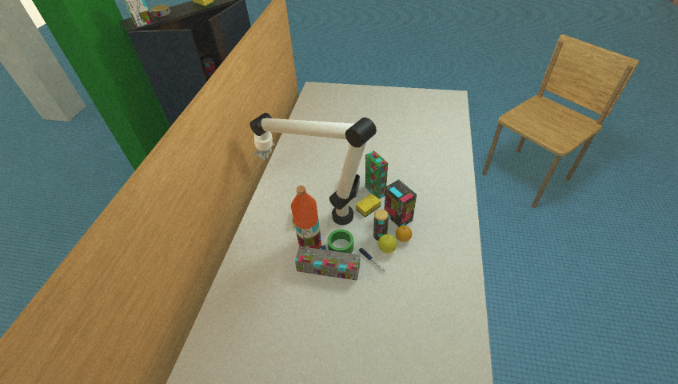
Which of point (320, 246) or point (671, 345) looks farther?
point (671, 345)

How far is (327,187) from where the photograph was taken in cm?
165.7

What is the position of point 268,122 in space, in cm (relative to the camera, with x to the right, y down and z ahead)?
(-26.8, -26.2, 141.6)

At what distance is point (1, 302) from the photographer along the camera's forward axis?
6.778ft

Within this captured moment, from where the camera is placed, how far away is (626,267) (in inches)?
80.45

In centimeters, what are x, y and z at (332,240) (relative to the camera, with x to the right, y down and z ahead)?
(-2.6, 18.5, 143.4)

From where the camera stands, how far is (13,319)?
1.990m

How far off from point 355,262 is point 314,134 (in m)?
0.462

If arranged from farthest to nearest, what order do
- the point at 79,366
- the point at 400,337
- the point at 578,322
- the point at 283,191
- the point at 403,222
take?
the point at 578,322, the point at 283,191, the point at 403,222, the point at 400,337, the point at 79,366

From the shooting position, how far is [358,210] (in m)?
1.539

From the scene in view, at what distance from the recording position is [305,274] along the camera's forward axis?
136.0cm

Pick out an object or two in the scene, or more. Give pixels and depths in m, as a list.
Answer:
- box (328,263): 1.305 m
- sponge (368,205): 1.526 m

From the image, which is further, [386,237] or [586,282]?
[586,282]

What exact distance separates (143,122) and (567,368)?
104.23 inches

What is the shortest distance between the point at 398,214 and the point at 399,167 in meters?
0.349

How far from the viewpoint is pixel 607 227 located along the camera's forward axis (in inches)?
87.86

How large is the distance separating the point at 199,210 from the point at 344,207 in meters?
0.530

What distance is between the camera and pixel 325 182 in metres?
1.682
